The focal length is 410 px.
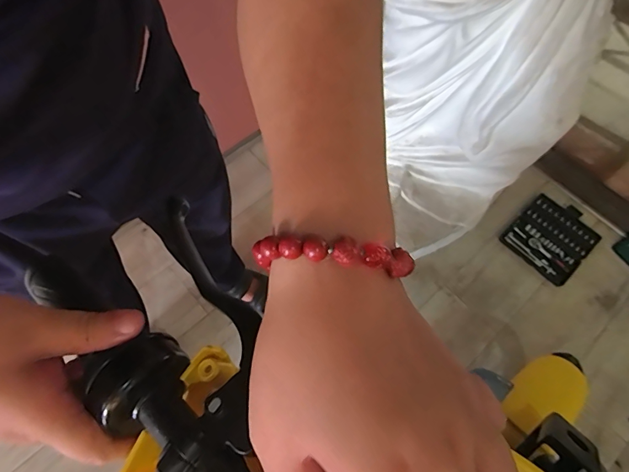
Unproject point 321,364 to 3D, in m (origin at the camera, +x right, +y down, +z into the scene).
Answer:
(0.003, 0.046, 0.147)

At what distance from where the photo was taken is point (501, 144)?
0.86 meters

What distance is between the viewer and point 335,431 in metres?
0.14

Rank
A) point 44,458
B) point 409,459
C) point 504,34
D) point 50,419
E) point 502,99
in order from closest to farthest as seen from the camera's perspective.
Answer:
point 409,459
point 50,419
point 504,34
point 502,99
point 44,458

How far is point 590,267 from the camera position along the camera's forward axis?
4.065 ft

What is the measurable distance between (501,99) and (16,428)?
85.6cm

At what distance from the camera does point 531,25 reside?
0.68m

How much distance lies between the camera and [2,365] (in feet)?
0.63

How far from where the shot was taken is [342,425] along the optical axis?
0.464ft

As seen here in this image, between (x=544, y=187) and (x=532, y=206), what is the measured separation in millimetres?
105

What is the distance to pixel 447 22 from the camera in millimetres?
649

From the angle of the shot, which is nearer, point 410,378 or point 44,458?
point 410,378

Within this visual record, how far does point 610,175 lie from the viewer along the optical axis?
5.112ft

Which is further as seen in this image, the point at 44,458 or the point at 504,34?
the point at 44,458

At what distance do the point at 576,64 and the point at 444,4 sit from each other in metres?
0.26

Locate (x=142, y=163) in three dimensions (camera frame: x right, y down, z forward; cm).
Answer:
(-22.2, -9.4, 52.9)

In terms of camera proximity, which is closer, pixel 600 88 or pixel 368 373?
pixel 368 373

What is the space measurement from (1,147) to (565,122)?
2.796ft

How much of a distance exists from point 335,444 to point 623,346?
1336mm

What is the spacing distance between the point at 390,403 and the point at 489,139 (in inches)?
33.26

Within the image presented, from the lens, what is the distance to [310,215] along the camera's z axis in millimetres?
165

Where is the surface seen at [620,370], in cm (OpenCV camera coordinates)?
(83.8, 36.7, 112.0)

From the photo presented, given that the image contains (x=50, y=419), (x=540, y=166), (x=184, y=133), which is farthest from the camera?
(x=540, y=166)
